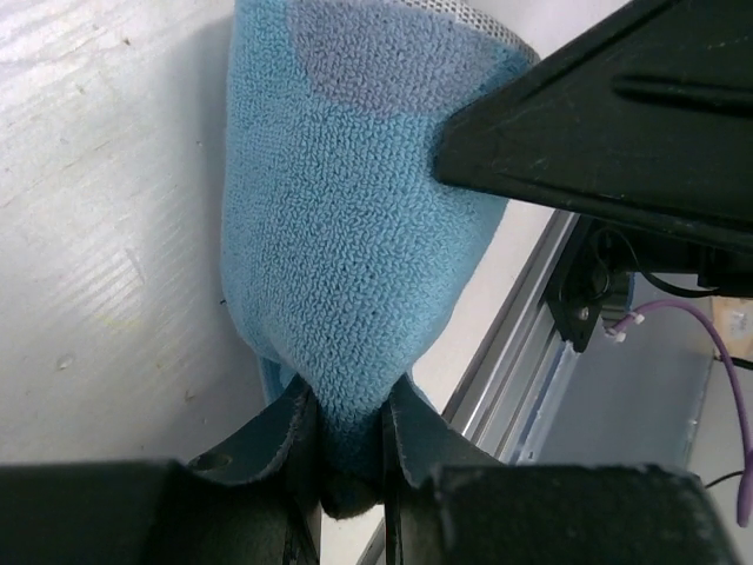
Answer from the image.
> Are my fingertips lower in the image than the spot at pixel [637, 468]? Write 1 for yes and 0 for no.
0
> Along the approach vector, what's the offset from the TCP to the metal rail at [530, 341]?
about 9.0 cm
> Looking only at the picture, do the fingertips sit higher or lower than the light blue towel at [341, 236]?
lower
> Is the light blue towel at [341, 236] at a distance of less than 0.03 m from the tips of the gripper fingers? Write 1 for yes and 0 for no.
0
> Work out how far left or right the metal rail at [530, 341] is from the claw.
10.4 cm to the right
